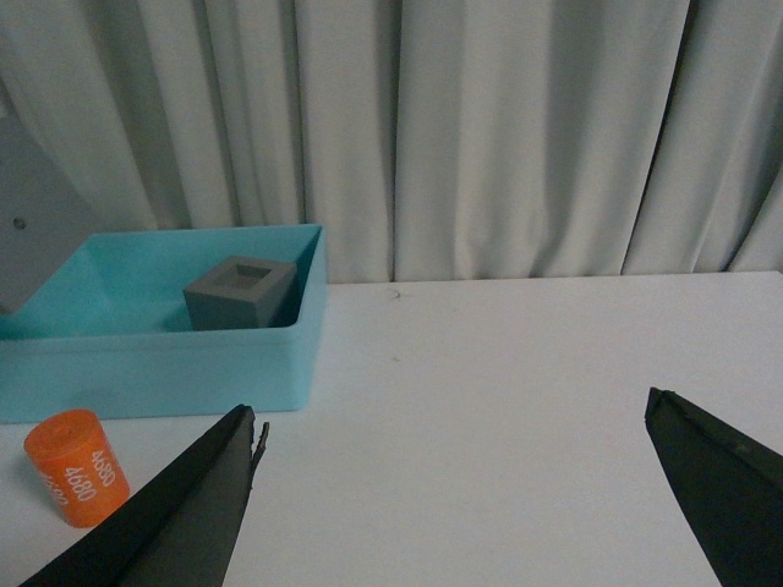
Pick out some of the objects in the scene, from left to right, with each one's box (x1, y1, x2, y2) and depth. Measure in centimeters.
gray curtain: [0, 0, 783, 281]; 56.8 cm
orange cylinder: [24, 408, 130, 527]; 33.2 cm
gray square block: [184, 257, 300, 330]; 50.2 cm

